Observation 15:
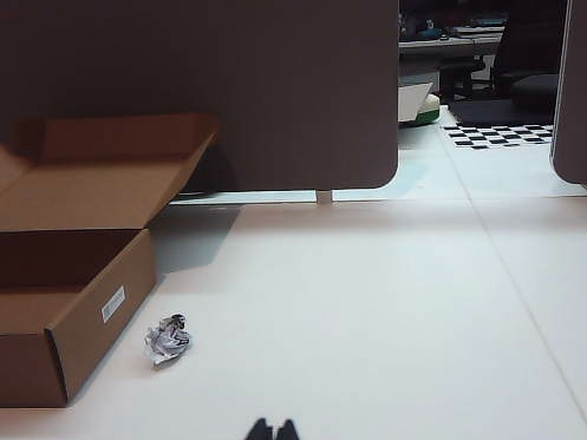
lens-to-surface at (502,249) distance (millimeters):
572
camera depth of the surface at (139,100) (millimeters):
719
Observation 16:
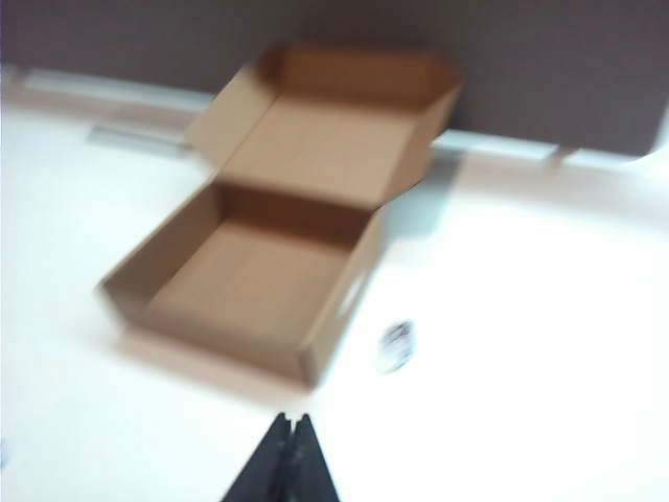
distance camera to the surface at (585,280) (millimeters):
459
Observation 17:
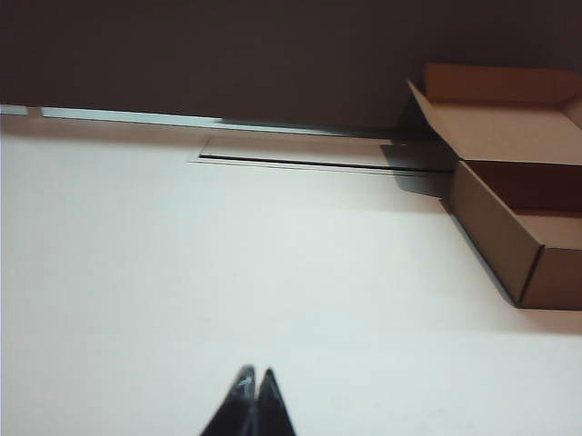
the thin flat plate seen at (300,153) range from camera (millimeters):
640
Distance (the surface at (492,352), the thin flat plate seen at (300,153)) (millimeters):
413
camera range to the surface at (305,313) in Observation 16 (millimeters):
453
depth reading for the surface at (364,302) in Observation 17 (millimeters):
348
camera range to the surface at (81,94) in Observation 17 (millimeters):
698
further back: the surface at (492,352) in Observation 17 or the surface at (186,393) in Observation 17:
surface at (492,352) in Observation 17
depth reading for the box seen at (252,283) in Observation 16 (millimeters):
487
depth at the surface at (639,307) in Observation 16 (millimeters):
430
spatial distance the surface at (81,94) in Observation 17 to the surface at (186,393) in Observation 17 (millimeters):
614
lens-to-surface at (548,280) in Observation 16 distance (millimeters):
463
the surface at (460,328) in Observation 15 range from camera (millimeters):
440
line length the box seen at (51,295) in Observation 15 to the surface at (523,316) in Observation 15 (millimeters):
444
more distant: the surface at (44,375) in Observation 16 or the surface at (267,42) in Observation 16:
surface at (267,42) in Observation 16
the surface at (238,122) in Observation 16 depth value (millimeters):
583
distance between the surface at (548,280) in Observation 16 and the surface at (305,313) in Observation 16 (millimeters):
237
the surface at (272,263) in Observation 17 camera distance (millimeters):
389
